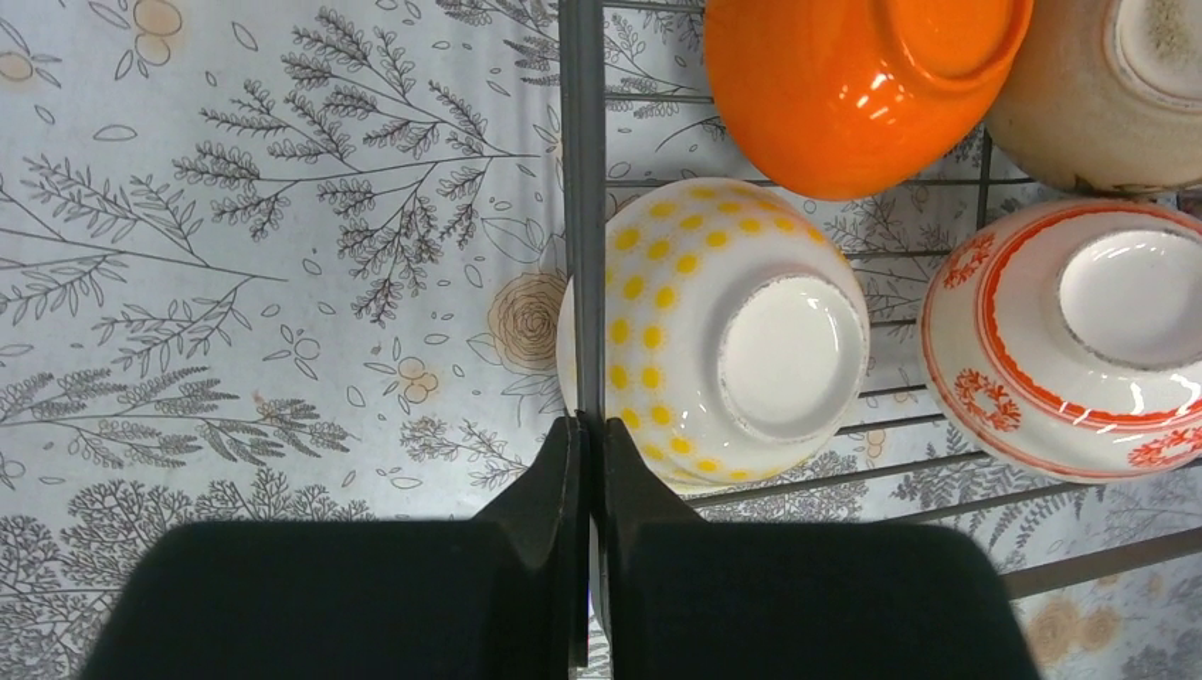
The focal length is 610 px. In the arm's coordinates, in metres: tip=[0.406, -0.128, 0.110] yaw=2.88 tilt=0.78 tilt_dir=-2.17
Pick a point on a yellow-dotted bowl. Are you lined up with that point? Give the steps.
Yellow-dotted bowl: at (736, 312)
Where the gripper would land if lowered straight down: (519, 359)
Offset right in the image ≈ 0.049 m
Offset up in the image ≈ 0.025 m
Image right, in the arm's axes = (cos(yaw), sin(yaw)) = (cos(2.88), sin(2.88)) = (-0.966, 0.259)
Image up, in the arm's axes = (-sin(yaw), cos(yaw)) = (-0.259, -0.966)
Move = offset right * image right + offset up * image up = 0.049 * (-0.966, 0.259) + 0.025 * (-0.259, -0.966) = (-0.054, -0.011) m
Goal = tip + move = (0.406, -0.128) + (-0.054, -0.011) = (0.352, -0.139) m
Length of the move = sqrt((-0.054)^2 + (-0.011)^2) = 0.055 m
Lined up (within 0.02 m)? 0.055 >= 0.02, so no
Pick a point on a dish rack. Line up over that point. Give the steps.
Dish rack: at (1094, 560)
Where the gripper would land if lowered straight down: (519, 359)
Offset right in the image ≈ 0.347 m
Offset up in the image ≈ -0.140 m
Image right, in the arm's axes = (cos(yaw), sin(yaw)) = (cos(2.88), sin(2.88)) = (-0.966, 0.259)
Image up, in the arm's axes = (-sin(yaw), cos(yaw)) = (-0.259, -0.966)
Move = offset right * image right + offset up * image up = 0.347 * (-0.966, 0.259) + (-0.140) * (-0.259, -0.966) = (-0.299, 0.225) m
Goal = tip + move = (0.406, -0.128) + (-0.299, 0.225) = (0.107, 0.097) m
Length of the move = sqrt((-0.299)^2 + 0.225^2) = 0.374 m
Lined up before the move (within 0.02 m)? 0.374 >= 0.02, so no
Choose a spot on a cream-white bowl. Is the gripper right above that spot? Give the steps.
Cream-white bowl: at (1062, 308)
Where the gripper would land if lowered straight down: (519, 359)
Offset right in the image ≈ 0.159 m
Offset up in the image ≈ 0.025 m
Image right, in the arm's axes = (cos(yaw), sin(yaw)) = (cos(2.88), sin(2.88)) = (-0.966, 0.259)
Image up, in the arm's axes = (-sin(yaw), cos(yaw)) = (-0.259, -0.966)
Move = offset right * image right + offset up * image up = 0.159 * (-0.966, 0.259) + 0.025 * (-0.259, -0.966) = (-0.160, 0.017) m
Goal = tip + move = (0.406, -0.128) + (-0.160, 0.017) = (0.246, -0.111) m
Length of the move = sqrt((-0.160)^2 + 0.017^2) = 0.161 m
Lined up (within 0.02 m)? 0.161 >= 0.02, so no
